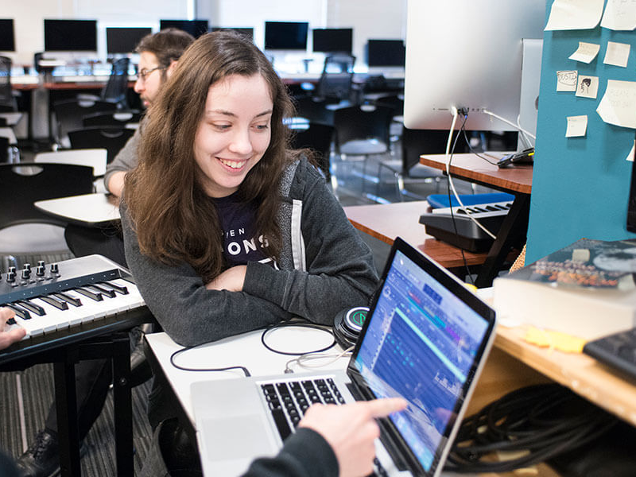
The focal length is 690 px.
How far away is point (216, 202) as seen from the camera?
1.60 meters

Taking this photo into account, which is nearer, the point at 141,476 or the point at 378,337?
the point at 378,337

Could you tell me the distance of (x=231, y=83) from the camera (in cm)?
144

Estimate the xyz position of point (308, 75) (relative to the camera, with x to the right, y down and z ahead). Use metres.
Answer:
(-0.13, -2.16, 9.24)

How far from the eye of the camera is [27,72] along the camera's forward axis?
8644 mm

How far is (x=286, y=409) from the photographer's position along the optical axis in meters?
1.05

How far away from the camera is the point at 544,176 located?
1673 millimetres

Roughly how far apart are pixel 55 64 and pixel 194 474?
7.70m

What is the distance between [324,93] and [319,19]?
180 centimetres

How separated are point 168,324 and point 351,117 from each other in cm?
445

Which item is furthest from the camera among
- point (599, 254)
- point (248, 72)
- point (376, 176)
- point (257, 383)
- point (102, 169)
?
point (376, 176)

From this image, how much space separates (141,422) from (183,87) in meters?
1.33

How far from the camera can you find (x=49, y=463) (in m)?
1.87

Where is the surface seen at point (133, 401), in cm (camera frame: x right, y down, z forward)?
(-67, 59, 248)

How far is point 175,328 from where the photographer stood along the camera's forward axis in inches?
52.7

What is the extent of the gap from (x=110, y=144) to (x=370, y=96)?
215 inches

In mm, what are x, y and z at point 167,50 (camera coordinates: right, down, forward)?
(-644, -805, 2928)

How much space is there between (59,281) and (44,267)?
0.33 ft

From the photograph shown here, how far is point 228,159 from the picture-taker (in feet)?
4.86

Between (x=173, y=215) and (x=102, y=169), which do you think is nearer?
(x=173, y=215)

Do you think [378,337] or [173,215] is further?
[173,215]

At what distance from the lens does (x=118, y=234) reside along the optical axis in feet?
8.11

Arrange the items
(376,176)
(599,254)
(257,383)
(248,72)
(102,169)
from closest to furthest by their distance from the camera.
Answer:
(599,254) → (257,383) → (248,72) → (102,169) → (376,176)
